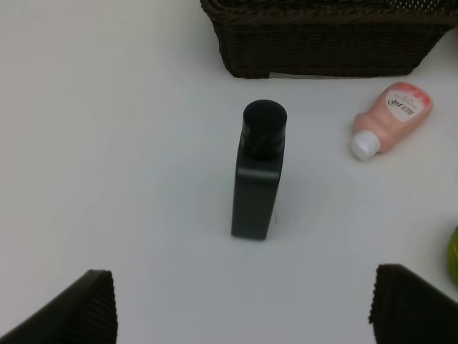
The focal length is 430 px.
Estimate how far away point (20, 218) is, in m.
0.405
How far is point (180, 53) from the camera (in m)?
0.553
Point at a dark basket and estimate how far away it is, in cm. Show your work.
Pixel: (322, 39)
Endpoints: (217, 39), (440, 39)
Size in pixels = 440 − 217 = 223 px
Real size ≈ 25.0 cm
Depth = focal length × real size ÷ size in pixels = 430 × 25.0 ÷ 223 = 48.2 cm
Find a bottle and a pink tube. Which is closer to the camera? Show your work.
Bottle: at (256, 175), depth ≈ 31.7 cm
Pink tube: at (393, 117), depth ≈ 46.4 cm
Comparison: 31.7 < 46.4
Closer to the camera: bottle
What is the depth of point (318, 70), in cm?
52.7
